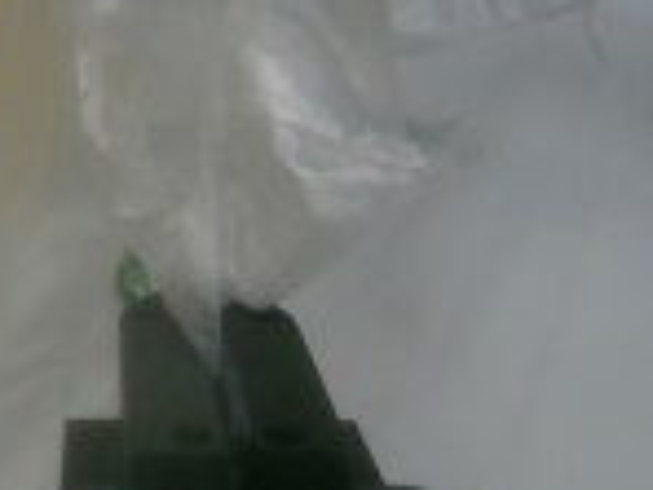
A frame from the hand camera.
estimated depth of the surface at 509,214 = 36.7cm.
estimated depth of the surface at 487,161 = 38.9cm.
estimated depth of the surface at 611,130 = 42.3cm.
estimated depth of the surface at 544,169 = 39.2cm.
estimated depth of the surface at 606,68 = 46.3cm.
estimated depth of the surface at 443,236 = 34.8cm.
